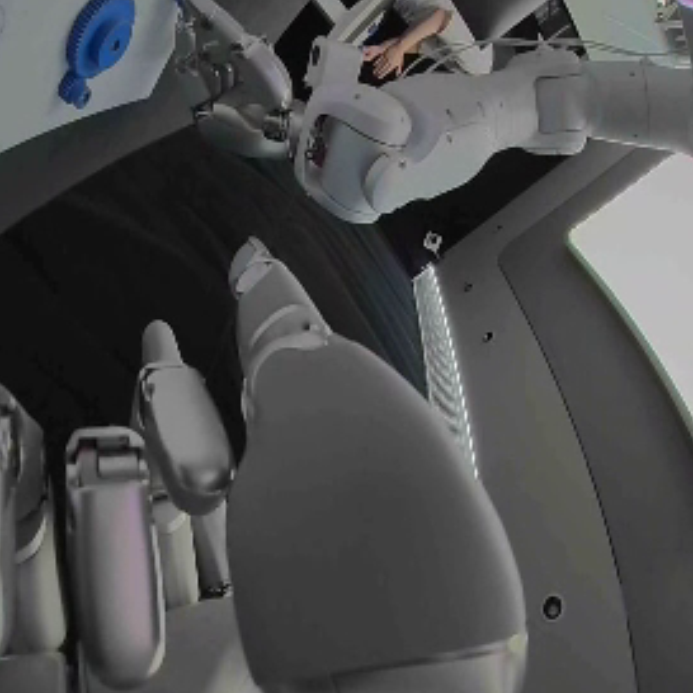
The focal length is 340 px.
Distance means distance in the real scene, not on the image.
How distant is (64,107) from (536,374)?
2.19 metres

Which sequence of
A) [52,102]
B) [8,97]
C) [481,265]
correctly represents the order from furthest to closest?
[481,265]
[52,102]
[8,97]

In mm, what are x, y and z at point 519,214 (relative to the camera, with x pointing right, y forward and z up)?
(1539, 2850, 924)

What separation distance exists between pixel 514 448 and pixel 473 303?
1117 mm

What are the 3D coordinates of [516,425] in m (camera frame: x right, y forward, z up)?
(0.951, 1.806, -0.317)

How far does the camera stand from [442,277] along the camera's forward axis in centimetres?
308.5

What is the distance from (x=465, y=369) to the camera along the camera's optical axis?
2.29 meters

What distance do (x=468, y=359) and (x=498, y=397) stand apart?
1.261 feet

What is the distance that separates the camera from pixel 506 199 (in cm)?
303.9

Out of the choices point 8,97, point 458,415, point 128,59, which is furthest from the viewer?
point 458,415

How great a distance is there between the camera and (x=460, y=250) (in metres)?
3.15

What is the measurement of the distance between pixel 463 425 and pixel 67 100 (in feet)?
7.02

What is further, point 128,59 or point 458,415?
point 458,415

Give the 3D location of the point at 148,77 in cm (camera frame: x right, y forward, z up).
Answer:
(-19.5, 29.1, 24.5)

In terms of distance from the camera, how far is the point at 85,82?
0.595ft

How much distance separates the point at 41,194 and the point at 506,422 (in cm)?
206.4

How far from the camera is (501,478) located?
5.510 feet

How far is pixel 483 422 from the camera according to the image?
76.75 inches

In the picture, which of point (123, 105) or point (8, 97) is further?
point (123, 105)

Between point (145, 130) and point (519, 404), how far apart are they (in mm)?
1992

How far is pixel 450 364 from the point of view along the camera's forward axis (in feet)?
7.91

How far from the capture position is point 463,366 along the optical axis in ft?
7.58
